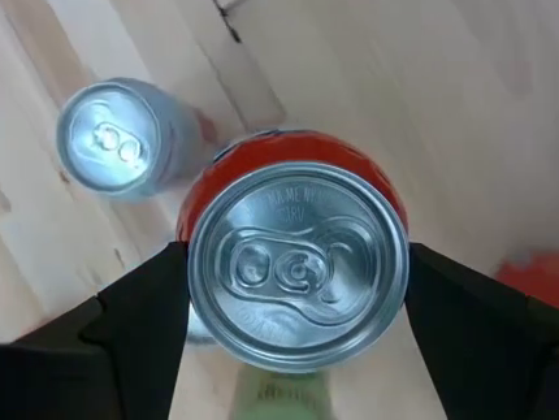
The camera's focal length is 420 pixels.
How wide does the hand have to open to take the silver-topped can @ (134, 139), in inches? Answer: 3.0in
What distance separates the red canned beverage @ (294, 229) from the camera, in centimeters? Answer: 10.7cm
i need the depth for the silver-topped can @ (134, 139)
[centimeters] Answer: 22.0cm
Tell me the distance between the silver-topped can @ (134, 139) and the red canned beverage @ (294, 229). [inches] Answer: 5.5in
